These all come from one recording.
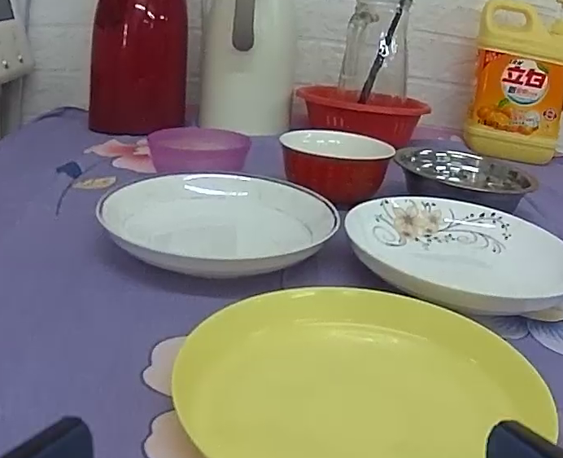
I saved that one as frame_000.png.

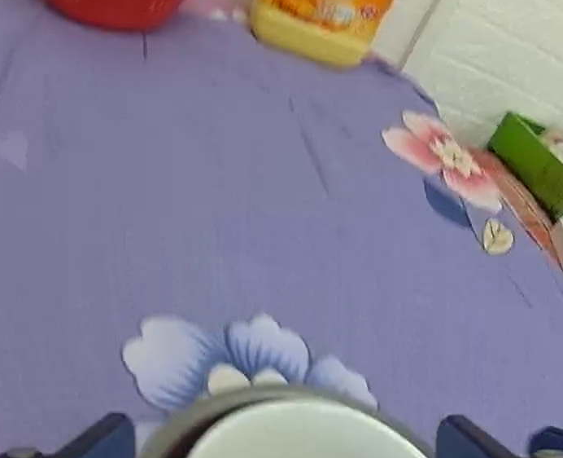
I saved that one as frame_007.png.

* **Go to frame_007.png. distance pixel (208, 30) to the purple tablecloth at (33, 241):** 40.4 centimetres
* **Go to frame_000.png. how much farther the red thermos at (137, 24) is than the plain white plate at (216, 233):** 29.4 centimetres
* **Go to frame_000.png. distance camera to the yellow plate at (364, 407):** 28.4 centimetres
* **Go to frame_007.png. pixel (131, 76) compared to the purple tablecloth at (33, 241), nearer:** the purple tablecloth at (33, 241)
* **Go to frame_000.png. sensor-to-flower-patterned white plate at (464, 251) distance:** 47.4 centimetres
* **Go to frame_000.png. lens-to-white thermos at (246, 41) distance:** 73.0 centimetres
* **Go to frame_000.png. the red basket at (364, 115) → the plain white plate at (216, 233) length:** 37.0 centimetres
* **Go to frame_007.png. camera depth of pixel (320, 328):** 33.8 centimetres
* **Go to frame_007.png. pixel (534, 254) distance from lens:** 50.6 centimetres
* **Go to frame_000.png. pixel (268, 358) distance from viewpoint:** 31.5 centimetres
